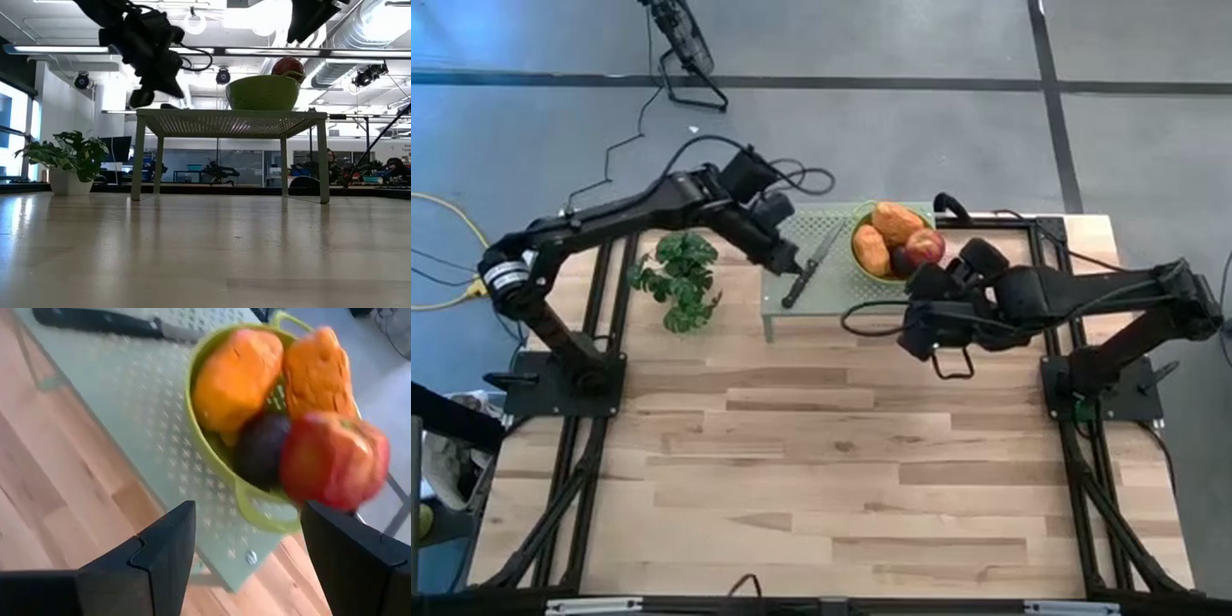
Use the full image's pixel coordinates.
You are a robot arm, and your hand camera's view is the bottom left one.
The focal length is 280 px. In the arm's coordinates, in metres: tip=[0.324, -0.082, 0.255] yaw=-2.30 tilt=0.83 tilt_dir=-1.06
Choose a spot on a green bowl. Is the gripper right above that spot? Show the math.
Green bowl: pixel (242, 492)
Going straight down, the gripper lands at: (161, 558)
Error right in the picture ≈ 0.016 m
Error up in the picture ≈ 0.022 m
Picture right, in the arm's axes = (cos(yaw), sin(yaw)) = (cos(-2.30), sin(-2.30)) = (-0.666, -0.746)
Picture up, in the arm's axes = (-sin(yaw), cos(yaw)) = (0.746, -0.666)
Move = error right * picture right + error up * picture up = 0.016 * (-0.666, -0.746) + 0.022 * (0.746, -0.666) = (0.006, -0.027) m
New position = tip + move = (0.324, -0.082) + (0.006, -0.027) = (0.330, -0.109) m
Length of the move = sqrt(0.006^2 + (-0.027)^2) = 0.028 m
Lined up (within 0.02 m)? 0.028 >= 0.02, so no
